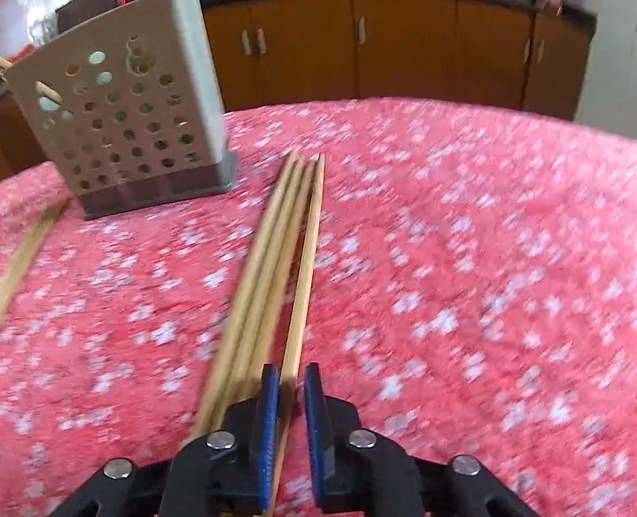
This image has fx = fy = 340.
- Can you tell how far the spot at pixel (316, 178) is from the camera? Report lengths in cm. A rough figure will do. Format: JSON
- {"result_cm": 22}
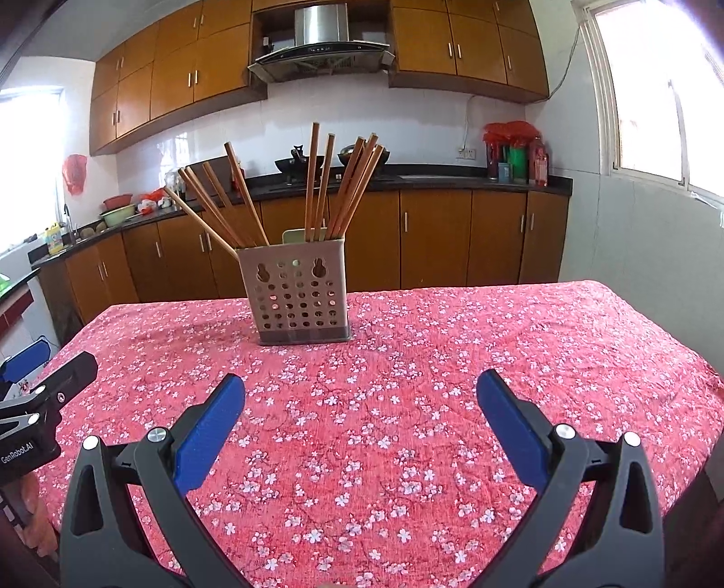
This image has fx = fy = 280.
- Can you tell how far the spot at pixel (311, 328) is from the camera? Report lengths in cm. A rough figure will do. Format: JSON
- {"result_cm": 37}
